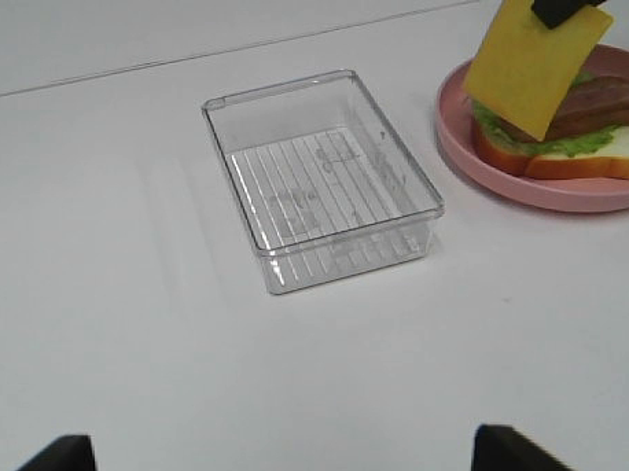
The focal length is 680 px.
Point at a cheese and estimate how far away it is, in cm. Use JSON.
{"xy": [526, 62], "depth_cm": 48.6}
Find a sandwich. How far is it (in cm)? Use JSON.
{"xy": [600, 136], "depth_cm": 52.8}
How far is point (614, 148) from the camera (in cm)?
51.9
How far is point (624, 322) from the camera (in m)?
0.444
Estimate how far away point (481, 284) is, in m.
0.473
